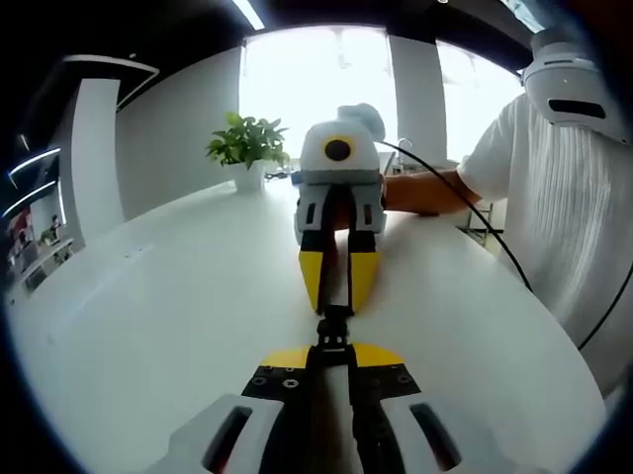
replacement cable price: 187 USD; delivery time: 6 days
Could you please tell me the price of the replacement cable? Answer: The replacement cable costs 187 USD.
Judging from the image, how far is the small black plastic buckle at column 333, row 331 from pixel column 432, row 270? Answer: approximately 14.7cm
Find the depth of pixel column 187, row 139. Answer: approximately 177.5cm
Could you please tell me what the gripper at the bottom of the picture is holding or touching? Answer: A small black object
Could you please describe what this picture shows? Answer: Two grippers with yellow and black fingers meet at a small black object above a white table, with a person in white on the right and a potted plant and bright windows behind.
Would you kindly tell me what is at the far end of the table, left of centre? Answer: A potted green plant
